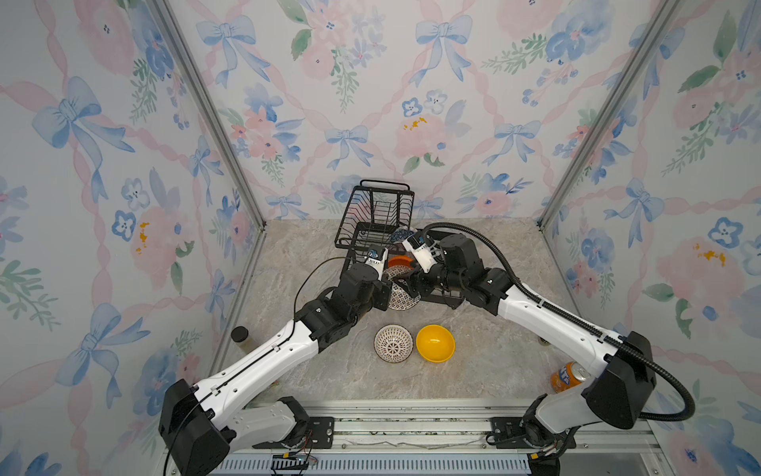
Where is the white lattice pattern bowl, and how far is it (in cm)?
(394, 341), 89.7 cm
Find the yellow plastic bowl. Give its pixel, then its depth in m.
(435, 343), 0.867 m
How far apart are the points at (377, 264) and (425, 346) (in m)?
0.359
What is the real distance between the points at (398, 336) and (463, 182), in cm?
62.4
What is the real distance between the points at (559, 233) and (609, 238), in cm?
27.6
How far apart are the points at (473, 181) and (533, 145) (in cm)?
22.6
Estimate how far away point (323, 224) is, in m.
1.227
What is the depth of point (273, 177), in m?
1.096
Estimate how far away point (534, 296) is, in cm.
52.9
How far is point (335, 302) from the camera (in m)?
0.563
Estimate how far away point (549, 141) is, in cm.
100.0
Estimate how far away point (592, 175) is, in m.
0.995
